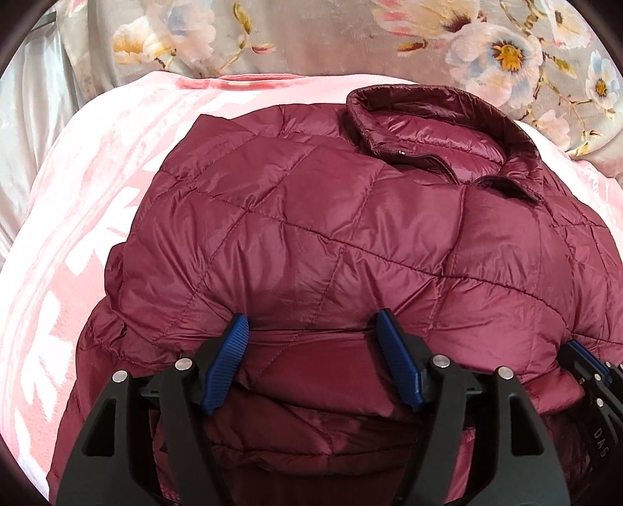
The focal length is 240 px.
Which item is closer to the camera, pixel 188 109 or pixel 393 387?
pixel 393 387

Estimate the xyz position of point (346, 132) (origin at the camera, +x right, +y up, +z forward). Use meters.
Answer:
(0.035, 0.119, 0.215)

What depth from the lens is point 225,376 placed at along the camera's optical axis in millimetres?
77

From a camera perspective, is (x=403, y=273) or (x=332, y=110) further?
(x=332, y=110)

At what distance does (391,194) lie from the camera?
0.446 ft

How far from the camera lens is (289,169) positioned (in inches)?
6.10

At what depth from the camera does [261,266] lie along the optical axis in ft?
0.391

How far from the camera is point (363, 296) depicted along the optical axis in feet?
0.369

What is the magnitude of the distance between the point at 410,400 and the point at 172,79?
593mm

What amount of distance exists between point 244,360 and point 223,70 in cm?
50.4

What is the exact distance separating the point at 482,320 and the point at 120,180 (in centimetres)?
39.0

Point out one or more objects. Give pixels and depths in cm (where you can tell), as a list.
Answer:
- maroon quilted puffer jacket (312, 241): 12.4 cm
- pink blanket (97, 187)

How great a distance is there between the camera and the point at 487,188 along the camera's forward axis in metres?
0.173

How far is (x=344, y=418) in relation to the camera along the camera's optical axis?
0.081 m

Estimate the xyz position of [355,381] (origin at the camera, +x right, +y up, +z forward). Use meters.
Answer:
(0.018, -0.052, 0.086)

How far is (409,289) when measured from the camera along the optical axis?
112 mm

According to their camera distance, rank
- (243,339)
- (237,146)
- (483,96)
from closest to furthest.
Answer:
(243,339)
(237,146)
(483,96)

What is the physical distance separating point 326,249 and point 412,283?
48 mm
